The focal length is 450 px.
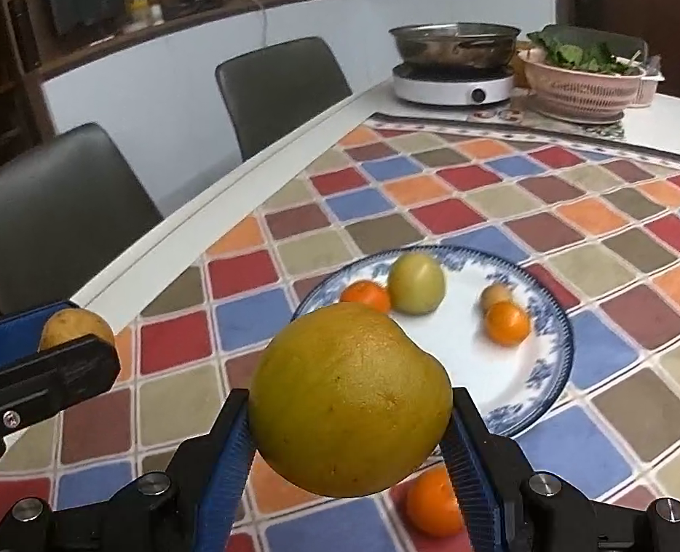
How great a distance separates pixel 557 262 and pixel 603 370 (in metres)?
0.136

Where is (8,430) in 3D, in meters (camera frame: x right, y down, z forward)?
(-0.082, 0.038, 0.084)

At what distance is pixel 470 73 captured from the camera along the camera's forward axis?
746 millimetres

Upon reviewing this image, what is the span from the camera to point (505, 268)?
0.375m

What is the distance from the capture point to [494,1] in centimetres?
155.9

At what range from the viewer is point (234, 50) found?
123.1cm

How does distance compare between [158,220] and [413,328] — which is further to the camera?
[158,220]

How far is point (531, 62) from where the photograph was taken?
0.654 m

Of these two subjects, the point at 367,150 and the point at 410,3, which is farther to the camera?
the point at 410,3

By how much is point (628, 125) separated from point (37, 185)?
1.123 meters

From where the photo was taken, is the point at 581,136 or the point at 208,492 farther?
the point at 581,136

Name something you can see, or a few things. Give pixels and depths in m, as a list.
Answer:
- large yellow fruit (349,410): 0.089 m

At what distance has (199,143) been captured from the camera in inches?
47.41

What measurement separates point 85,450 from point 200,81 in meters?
1.119

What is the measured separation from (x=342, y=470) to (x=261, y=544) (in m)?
0.180

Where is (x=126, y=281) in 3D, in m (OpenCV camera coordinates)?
(-0.238, 0.006, 0.461)

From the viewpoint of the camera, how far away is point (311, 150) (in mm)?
690

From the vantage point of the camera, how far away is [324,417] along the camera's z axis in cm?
9.0
